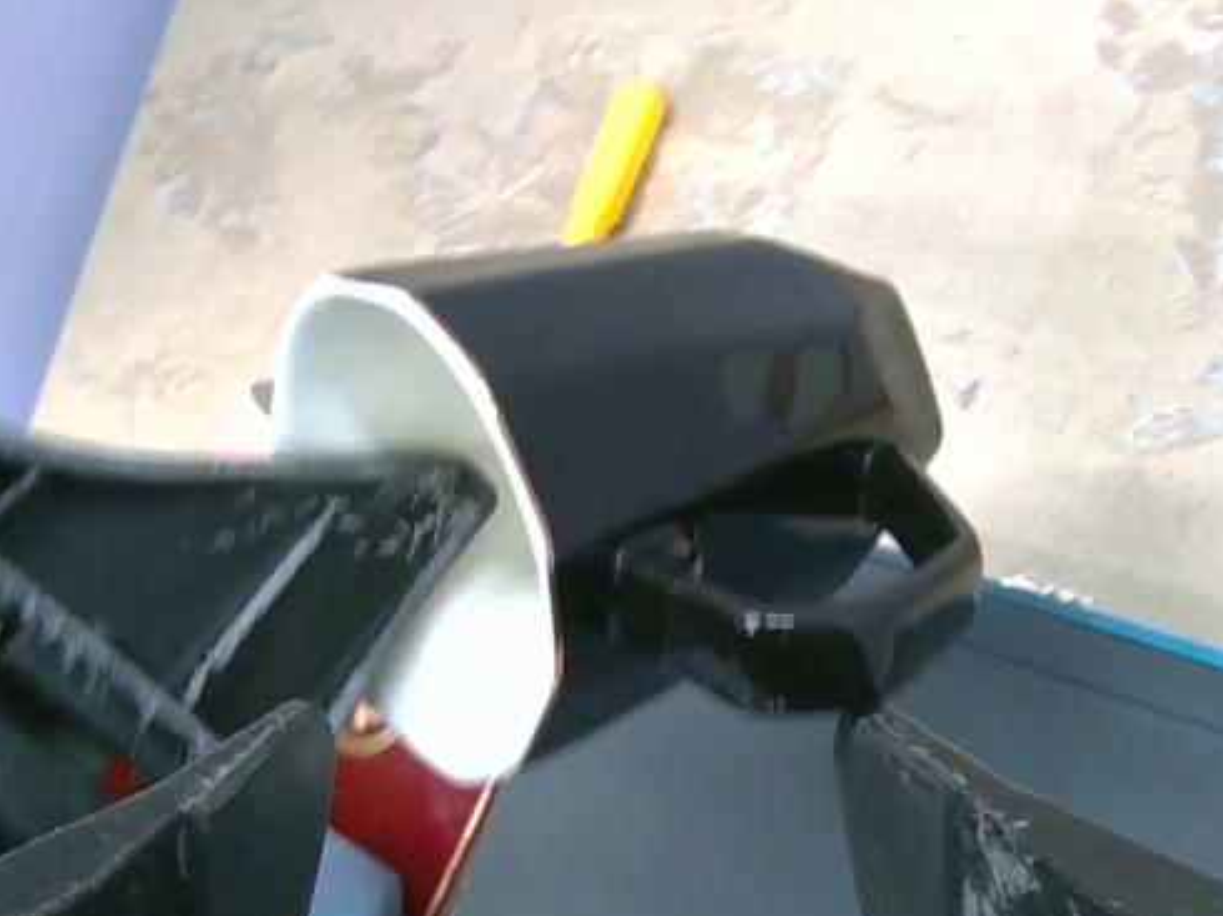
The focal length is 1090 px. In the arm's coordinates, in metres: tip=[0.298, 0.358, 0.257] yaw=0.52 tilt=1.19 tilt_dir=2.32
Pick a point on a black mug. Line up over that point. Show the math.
Black mug: pixel (672, 380)
Spot straight below the gripper: (940, 807)
Gap right in the image: about 0.011 m, ignoring height (the point only appears left of the landing spot because of the viewpoint)
Gap up in the image: about 0.051 m
Image right, in the arm's axes = (cos(yaw), sin(yaw)) = (cos(0.52), sin(0.52)) = (0.868, 0.497)
Image up, in the arm's axes = (-sin(yaw), cos(yaw)) = (-0.497, 0.868)
Move = gap right * image right + gap up * image up = 0.011 * (0.868, 0.497) + 0.051 * (-0.497, 0.868) = (-0.016, 0.050) m
Goal = tip + move = (0.298, 0.358) + (-0.016, 0.050) = (0.282, 0.408) m
Length of the move = sqrt((-0.016)^2 + 0.050^2) = 0.052 m
Lined up to begin with (within 0.02 m)? 0.052 >= 0.02, so no
